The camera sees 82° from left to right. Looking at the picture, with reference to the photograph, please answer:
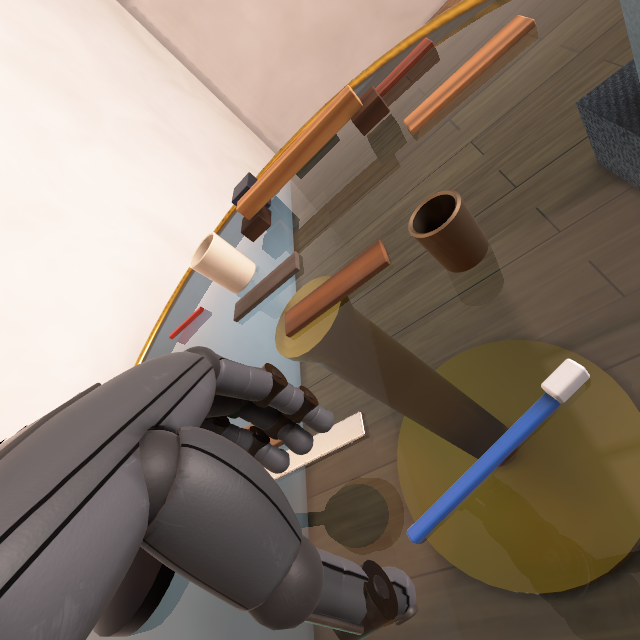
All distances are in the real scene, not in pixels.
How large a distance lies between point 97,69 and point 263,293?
1.850 meters

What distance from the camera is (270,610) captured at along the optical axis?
76 mm

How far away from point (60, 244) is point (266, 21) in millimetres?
2284

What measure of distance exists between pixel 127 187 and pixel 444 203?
4.733 ft

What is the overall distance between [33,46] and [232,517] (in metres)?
2.066

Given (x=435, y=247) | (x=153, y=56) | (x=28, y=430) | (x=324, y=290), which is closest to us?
(x=28, y=430)

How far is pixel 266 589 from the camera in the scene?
0.244ft

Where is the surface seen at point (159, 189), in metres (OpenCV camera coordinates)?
(-0.672, -0.546, 1.545)

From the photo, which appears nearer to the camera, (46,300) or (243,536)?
(243,536)

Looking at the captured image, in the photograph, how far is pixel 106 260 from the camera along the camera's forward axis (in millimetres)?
1140

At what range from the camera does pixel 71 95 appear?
4.744 ft

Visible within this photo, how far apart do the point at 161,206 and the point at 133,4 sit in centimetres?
183.5

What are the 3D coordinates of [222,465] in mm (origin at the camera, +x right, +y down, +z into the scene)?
(-20, 29, 75)

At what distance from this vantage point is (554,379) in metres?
0.203

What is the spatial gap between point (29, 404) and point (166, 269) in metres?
0.647

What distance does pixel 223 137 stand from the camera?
2.364 meters

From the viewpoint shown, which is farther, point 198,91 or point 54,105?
point 198,91

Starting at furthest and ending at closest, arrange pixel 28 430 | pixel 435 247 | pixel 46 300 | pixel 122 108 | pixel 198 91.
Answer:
pixel 198 91 → pixel 122 108 → pixel 46 300 → pixel 435 247 → pixel 28 430

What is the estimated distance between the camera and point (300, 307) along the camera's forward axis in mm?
444

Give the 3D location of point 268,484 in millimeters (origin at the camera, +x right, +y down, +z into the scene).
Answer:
(-11, 36, 81)

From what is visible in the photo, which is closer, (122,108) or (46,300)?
(46,300)

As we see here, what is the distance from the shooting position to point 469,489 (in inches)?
8.47

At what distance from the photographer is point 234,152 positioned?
2.366m
